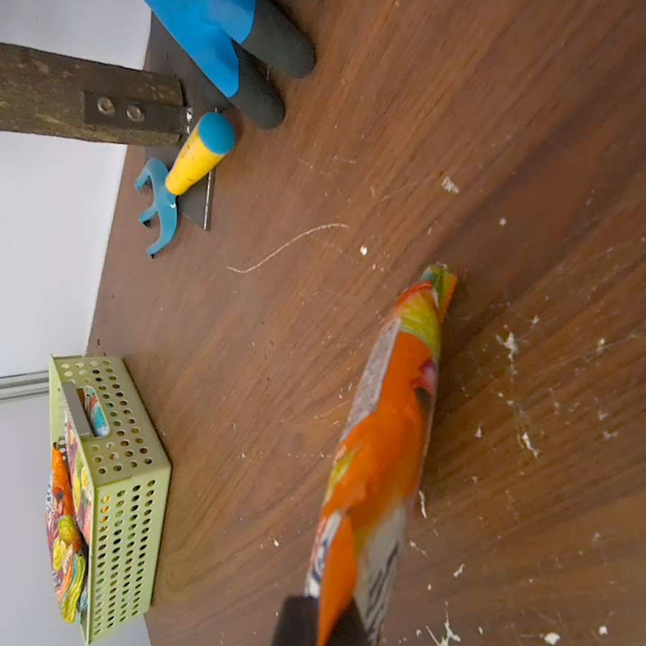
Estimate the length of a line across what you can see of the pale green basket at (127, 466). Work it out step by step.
Actual size ≈ 31.6 cm
Edges: (96, 357), (135, 616)
Apparent size = √((135 - 96)² + (616 - 357)²) = 262 px
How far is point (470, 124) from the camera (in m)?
0.20
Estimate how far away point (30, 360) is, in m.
0.81
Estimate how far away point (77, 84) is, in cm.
34.3
